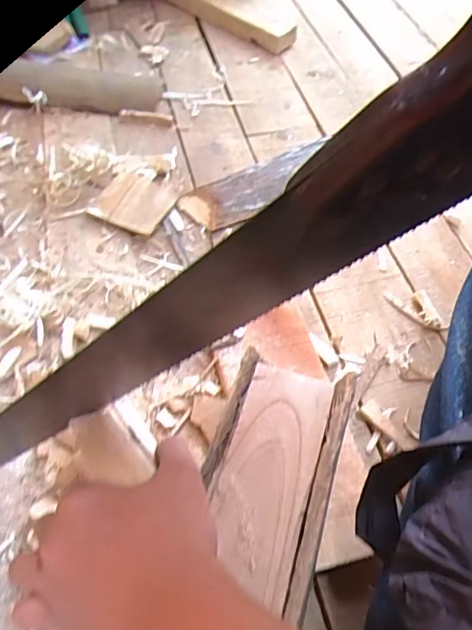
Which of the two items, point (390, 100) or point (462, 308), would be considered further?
point (462, 308)

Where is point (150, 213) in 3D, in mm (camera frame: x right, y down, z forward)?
(-99, -117, 524)

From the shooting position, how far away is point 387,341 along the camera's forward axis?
46.2 centimetres

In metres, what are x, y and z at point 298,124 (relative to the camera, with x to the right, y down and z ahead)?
(0.090, -0.274, 0.650)

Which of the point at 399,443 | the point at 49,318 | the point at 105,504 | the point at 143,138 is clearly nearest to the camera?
the point at 105,504

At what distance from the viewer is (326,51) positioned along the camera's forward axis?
761 mm

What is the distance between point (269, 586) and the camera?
10.56 inches

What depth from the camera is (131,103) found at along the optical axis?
2.227 feet

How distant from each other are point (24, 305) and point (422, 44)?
80.9 centimetres

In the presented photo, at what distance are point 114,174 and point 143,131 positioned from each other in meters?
0.108

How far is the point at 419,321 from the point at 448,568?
0.297 metres

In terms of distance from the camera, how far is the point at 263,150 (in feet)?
2.044

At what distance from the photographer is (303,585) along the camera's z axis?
0.266m

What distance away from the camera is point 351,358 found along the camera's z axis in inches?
17.68

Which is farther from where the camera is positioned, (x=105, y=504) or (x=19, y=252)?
(x=19, y=252)

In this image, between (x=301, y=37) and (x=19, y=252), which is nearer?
(x=19, y=252)

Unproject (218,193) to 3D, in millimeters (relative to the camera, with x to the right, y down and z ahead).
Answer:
(-21, -149, 554)

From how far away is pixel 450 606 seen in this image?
7.95 inches

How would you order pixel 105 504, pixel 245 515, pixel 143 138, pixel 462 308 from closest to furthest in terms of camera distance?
pixel 105 504 < pixel 245 515 < pixel 462 308 < pixel 143 138

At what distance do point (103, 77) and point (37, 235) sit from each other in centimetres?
31.0

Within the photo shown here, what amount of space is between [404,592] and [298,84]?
71.4 centimetres

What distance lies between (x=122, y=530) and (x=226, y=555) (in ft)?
0.257

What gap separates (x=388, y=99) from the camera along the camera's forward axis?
0.152 m
